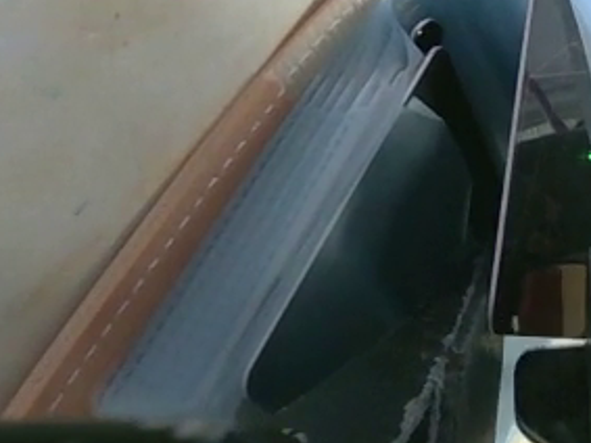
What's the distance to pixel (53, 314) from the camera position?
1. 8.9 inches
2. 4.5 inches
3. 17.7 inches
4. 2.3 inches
2
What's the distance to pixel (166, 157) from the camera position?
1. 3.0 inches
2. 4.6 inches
2
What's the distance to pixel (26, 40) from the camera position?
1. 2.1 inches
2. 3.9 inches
2
